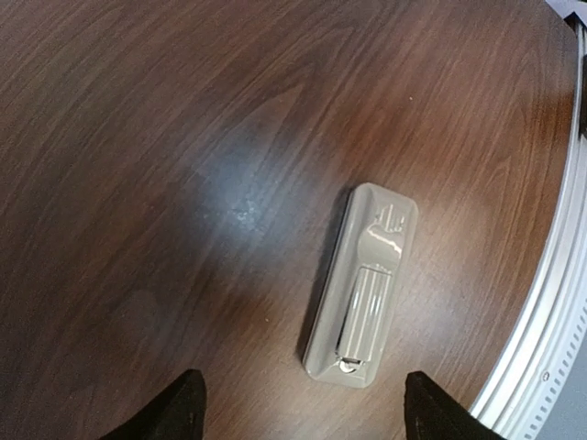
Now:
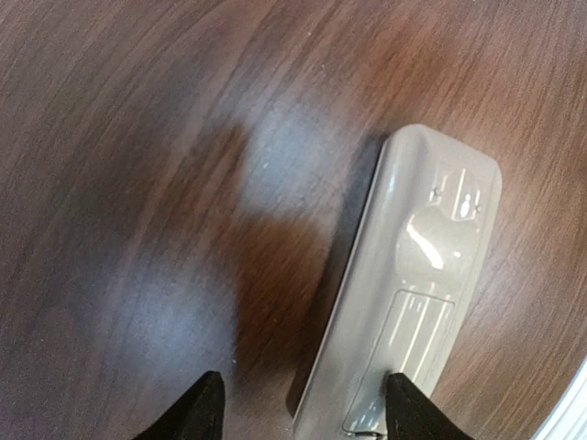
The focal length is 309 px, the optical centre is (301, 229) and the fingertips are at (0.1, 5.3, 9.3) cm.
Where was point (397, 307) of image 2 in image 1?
[360, 277]
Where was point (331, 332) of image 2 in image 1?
[325, 297]
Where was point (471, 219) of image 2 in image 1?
[398, 231]
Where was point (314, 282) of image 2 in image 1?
[313, 272]
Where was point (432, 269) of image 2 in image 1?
[378, 255]
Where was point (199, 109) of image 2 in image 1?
[249, 172]
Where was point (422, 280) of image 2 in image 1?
[373, 261]
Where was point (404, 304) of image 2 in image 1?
[364, 275]
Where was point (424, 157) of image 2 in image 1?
[371, 199]
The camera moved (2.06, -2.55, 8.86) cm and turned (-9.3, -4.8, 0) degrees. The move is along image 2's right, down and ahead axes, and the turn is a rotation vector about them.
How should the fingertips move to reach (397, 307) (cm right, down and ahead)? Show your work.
Same point in image 1: (360, 277)
Lens distortion: small
Corrected for the turn = (360, 277) rotated by (9.3, 4.8, 0) degrees = (387, 227)
Disparity in y = 227 - 307 = -80 px
Pixels from centre = 227 - 229 = -2 px
Depth = (focal length · move down - pixels from centre · move ahead) / disparity = (309 · (-2.55) - (-2) · 8.86) / (-80) = (-787.95 - (-17.72)) / (-80) = -770.23 / (-80) = 9.6 cm
Right of the camera ≈ 3.2 cm
Down from the camera ≈ 2.6 cm
Offset = (right, down, depth) - fingertips = (3.2, 2.6, 9.6) - (0.1, 5.3, 9.3) = (3.1, -2.7, 0.3) cm
Between the fingers? no
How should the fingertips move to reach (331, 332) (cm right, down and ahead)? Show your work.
Same point in image 1: (325, 297)
Lens distortion: small
Corrected for the turn = (325, 297) rotated by (9.3, 4.8, 0) degrees = (351, 246)
Disparity in y = 246 - 332 = -86 px
Pixels from centre = 246 - 229 = 17 px
Depth = (focal length · move down - pixels from centre · move ahead) / disparity = (309 · (-2.55) - 17 · 8.86) / (-86) = (-787.95 - 150.62) / (-86) = -938.57 / (-86) = 10.9 cm
Right of the camera ≈ 1.1 cm
Down from the camera ≈ 3.8 cm
Offset = (right, down, depth) - fingertips = (1.1, 3.8, 10.9) - (0.1, 5.3, 9.3) = (1.0, -1.5, 1.6) cm
Between the fingers? no
